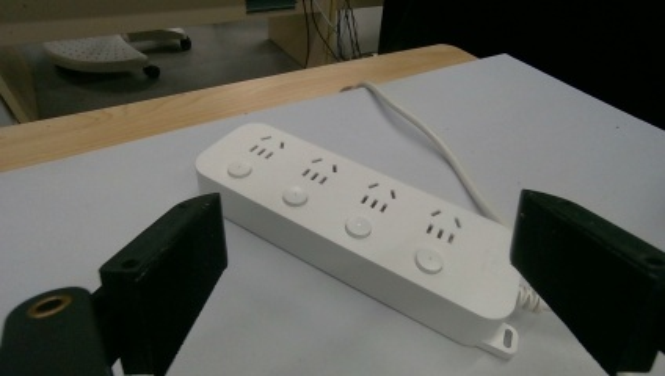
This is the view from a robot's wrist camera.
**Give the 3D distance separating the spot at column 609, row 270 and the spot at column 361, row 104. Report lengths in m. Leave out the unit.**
0.297

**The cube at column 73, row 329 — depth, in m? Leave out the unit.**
Not found

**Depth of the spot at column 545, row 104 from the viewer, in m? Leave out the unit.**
0.390

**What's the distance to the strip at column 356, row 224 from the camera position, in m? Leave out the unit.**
0.191

